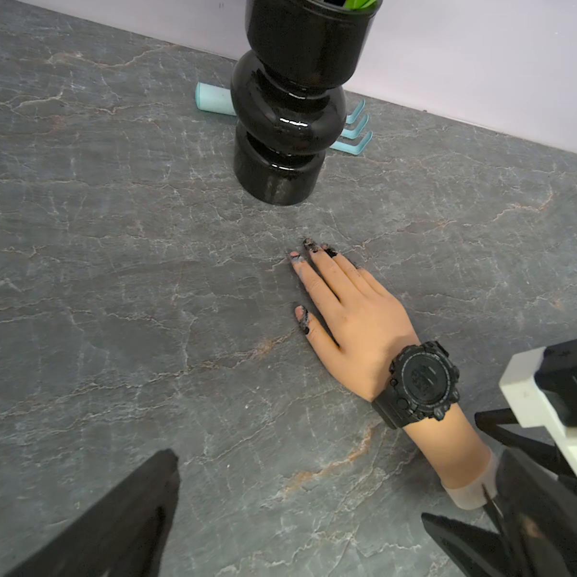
<question>What's the image-vertical offset of the black ribbed vase from the gripper's line in the wrist camera? Roughly is fine.</question>
<answer>up 83 mm</answer>
<question>So is the black ribbed vase left of the fingers, or right of them?</question>
<answer>left</answer>
<question>Where is the black watch left-right relative to the gripper fingers, and how far? Roughly is fine.</question>
<answer>right 70 mm</answer>
<question>Would the gripper still be short of the black watch after advancing 200 mm in the direction it points? Yes or no?</question>
<answer>no</answer>
<question>how far do I still have to push forward to be even with the black ribbed vase
Roughly is fine.</question>
<answer>233 mm</answer>
